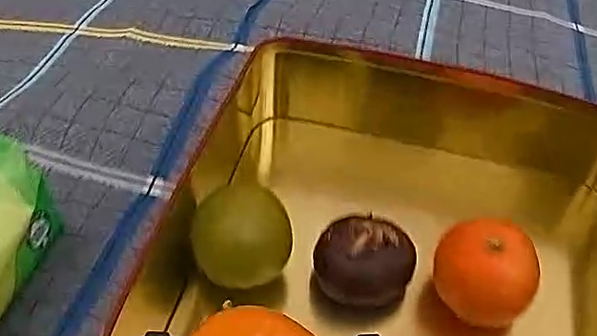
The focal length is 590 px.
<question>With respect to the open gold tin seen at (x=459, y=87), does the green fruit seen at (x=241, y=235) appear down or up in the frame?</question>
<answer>down</answer>
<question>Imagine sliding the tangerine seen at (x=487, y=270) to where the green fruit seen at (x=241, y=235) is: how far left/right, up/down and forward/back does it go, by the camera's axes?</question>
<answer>left: 8 centimeters, then up: 1 centimeter, then forward: 1 centimeter</answer>
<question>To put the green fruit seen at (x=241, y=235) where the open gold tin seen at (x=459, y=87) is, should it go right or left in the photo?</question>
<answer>right</answer>
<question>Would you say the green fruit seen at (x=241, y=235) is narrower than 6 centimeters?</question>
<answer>yes</answer>
